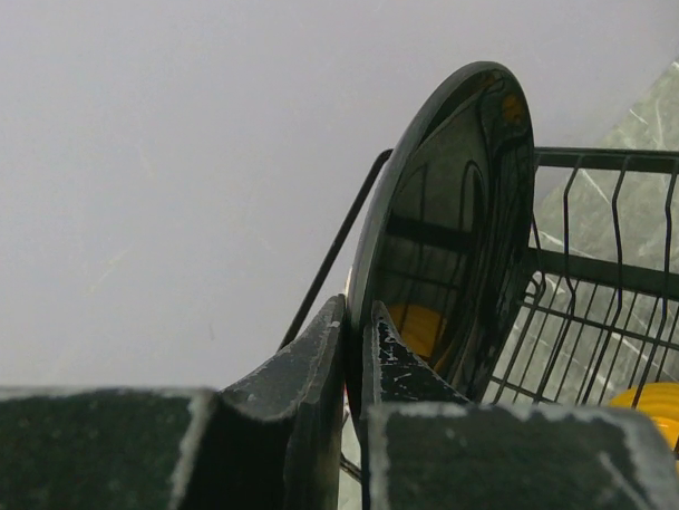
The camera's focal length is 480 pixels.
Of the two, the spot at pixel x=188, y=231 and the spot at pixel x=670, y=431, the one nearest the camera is the spot at pixel x=670, y=431.
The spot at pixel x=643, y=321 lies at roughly 0.41 m from the camera.
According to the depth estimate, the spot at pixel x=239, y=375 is 0.50 m from the camera.
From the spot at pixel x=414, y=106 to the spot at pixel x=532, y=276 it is 0.21 m.
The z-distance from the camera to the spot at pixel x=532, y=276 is 0.48 m.
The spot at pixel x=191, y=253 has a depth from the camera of 0.41 m.
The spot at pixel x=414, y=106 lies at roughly 0.42 m from the camera.
